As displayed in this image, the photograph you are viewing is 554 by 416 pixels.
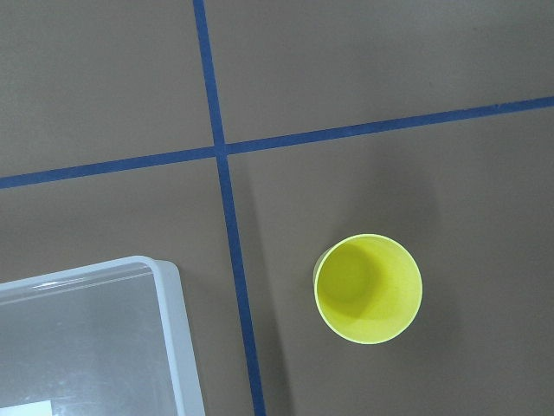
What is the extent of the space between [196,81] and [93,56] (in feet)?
0.314

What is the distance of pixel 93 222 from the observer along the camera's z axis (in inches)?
14.01

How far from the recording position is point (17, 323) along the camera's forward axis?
13.61 inches

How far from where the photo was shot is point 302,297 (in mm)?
362

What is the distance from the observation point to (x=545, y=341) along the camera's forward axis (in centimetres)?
37.1

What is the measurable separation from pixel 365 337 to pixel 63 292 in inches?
10.13

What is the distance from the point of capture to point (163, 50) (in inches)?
14.47

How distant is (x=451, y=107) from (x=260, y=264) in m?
0.231

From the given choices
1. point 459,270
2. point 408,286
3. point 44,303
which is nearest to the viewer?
point 408,286

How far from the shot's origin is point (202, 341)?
13.96 inches

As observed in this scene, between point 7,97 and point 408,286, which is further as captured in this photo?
point 7,97

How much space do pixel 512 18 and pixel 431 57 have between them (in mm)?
92

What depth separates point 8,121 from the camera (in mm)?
357

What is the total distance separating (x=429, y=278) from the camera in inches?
14.55

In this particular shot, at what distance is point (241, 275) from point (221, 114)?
146mm

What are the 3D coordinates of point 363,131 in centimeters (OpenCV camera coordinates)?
(8.0, -7.3, 37.4)

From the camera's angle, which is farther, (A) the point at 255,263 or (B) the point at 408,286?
(A) the point at 255,263

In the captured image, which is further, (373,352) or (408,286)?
(373,352)

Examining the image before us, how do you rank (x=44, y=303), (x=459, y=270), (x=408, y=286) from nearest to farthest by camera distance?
(x=408, y=286) < (x=44, y=303) < (x=459, y=270)

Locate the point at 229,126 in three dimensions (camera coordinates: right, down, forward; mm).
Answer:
(-43, -76, 367)

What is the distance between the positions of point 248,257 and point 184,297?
0.217 feet

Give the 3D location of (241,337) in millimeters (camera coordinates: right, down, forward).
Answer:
(-32, 113, 357)

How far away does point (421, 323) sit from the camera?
367 mm
